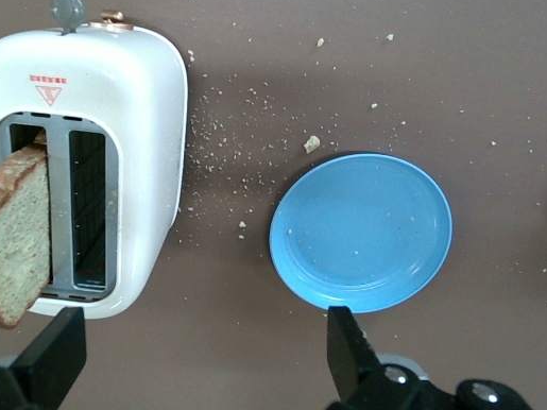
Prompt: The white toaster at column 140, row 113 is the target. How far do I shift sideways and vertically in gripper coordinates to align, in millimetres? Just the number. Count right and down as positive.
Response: [-53, -83]

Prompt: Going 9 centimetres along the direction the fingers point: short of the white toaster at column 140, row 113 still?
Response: yes

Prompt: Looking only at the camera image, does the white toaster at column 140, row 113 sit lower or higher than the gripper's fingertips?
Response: higher

